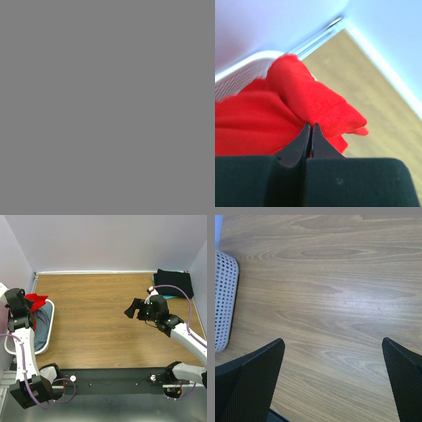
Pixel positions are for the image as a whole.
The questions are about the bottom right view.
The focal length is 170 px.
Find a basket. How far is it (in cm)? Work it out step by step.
Location: (219, 301)
Edge pixels: (219, 250), (219, 351)
Size in pixels = 351 − 250 = 101 px
Actual size ≈ 29.3 cm
Distance = focal length × actual size ÷ size in pixels = 170 × 29.3 ÷ 101 = 49.3 cm
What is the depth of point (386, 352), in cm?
13.7
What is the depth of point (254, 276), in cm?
48.6
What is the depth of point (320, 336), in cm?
36.0
